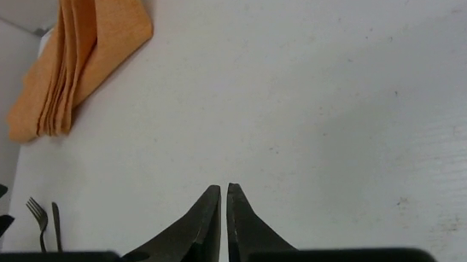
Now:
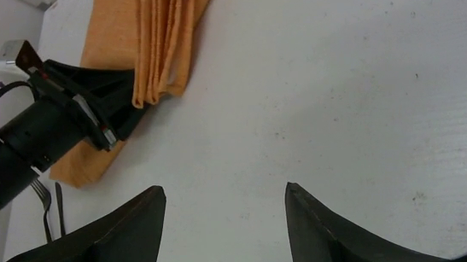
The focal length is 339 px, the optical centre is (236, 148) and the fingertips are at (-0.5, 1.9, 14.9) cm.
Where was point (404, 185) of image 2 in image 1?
[389, 192]
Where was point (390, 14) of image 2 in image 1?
[370, 39]
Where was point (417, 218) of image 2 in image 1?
[402, 221]
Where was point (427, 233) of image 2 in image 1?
[411, 234]
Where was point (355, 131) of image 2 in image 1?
[343, 144]
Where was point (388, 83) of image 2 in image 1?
[370, 99]
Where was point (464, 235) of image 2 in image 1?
[444, 235]
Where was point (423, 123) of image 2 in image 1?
[403, 135]
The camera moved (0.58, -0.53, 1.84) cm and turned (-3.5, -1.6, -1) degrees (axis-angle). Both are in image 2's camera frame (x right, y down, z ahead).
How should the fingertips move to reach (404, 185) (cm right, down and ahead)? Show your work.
Same point in image 1: (389, 192)
Lens distortion: small
Corrected for the turn = (389, 192) rotated by (3.5, 1.6, 1) degrees = (399, 174)
Shift in y = 174 − 185 = -11 px
Pixels from centre = 174 − 148 = 26 px
Depth = (focal length × move down − pixels from centre × move ahead) ÷ shift = (339 × (-0.53) − 26 × 1.84) ÷ (-11) = (-179.67 − 47.84) ÷ (-11) = -227.51 ÷ (-11) = 20.7 cm
Right of the camera = (x − centre x) × depth ÷ focal length = (404 − 236) × 20.7 ÷ 339 = 10.3 cm
Down from the camera = (y − centre y) × depth ÷ focal length = (185 − 148) × 20.7 ÷ 339 = 2.3 cm
Offset = (right, down, depth) − fingertips = (10.3, 2.3, 20.7) − (-0.5, 1.9, 14.9) = (10.8, 0.4, 5.8) cm
Is that point where the fingertips would close? no
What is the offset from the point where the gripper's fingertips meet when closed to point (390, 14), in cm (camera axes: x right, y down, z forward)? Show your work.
Same point in image 1: (370, 39)
Lens distortion: small
Corrected for the turn = (370, 39) rotated by (3.5, 1.6, 1) degrees = (386, 17)
Shift in x = 386 − 390 = -4 px, too small to triangulate
Depth ≈ 22.1 cm
Right of the camera ≈ 10.2 cm
Down from the camera ≈ -8.8 cm
Offset = (right, down, depth) − fingertips = (10.2, -8.8, 22.1) − (-0.5, 1.9, 14.9) = (10.7, -10.7, 7.2) cm
Is that point where the fingertips would close? no
